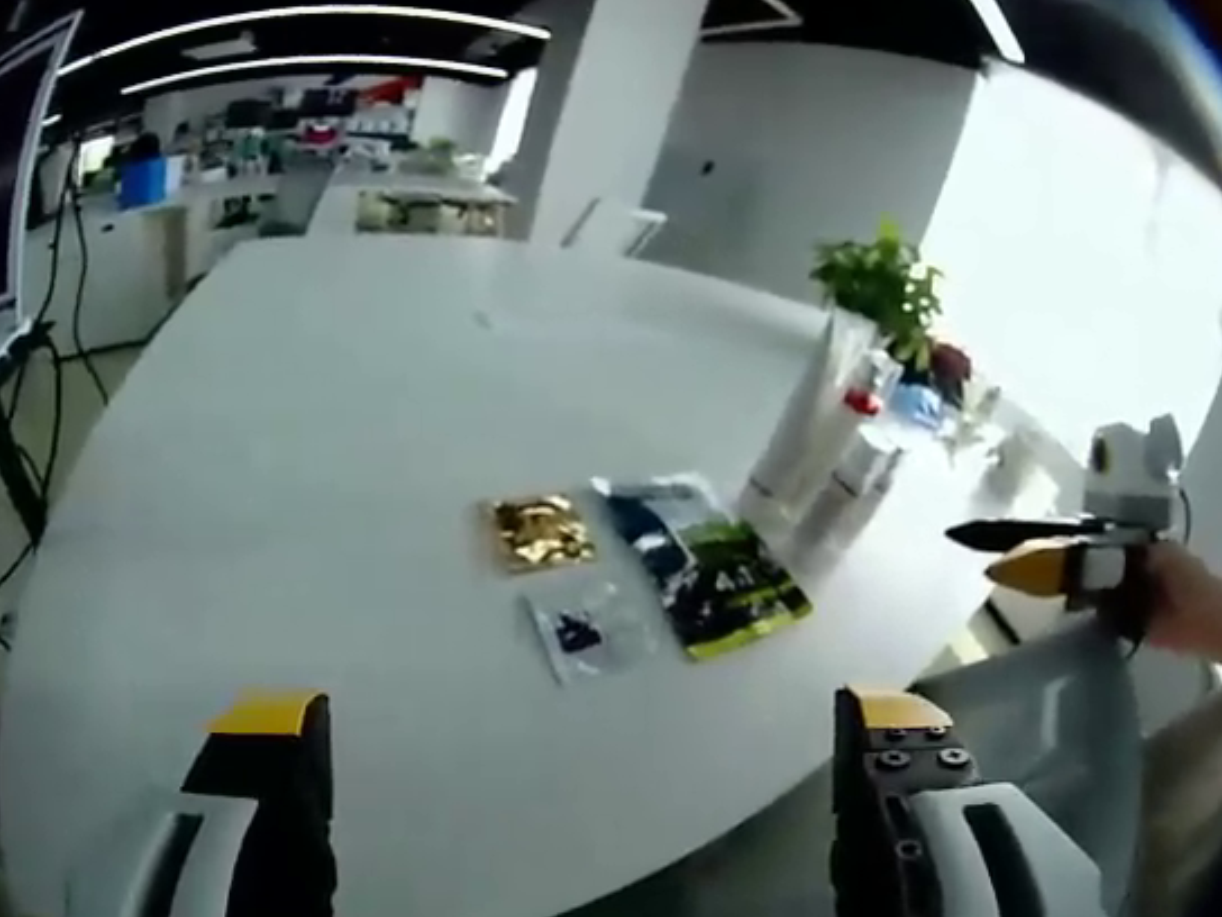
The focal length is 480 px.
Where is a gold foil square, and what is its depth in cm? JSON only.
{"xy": [544, 531], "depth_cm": 31.4}
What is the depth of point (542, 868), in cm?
15.5
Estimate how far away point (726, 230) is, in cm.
262.3
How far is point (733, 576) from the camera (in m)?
0.316
